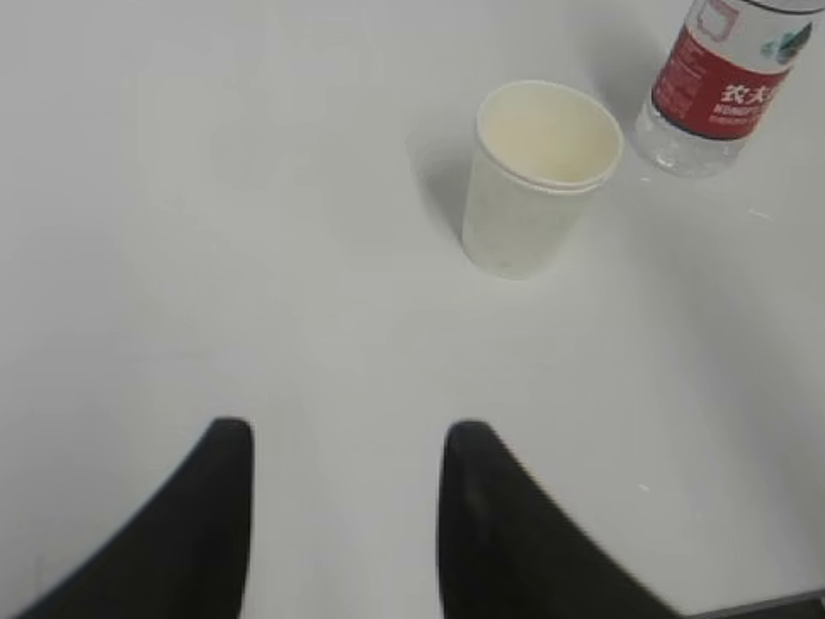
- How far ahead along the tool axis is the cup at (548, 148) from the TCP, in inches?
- 12.0 in.
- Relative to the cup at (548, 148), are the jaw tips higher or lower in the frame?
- Lower.
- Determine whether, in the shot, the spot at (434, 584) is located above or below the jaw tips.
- Below.
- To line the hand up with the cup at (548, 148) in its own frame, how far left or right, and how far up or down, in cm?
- Right by 9.8 cm, down by 2.9 cm.
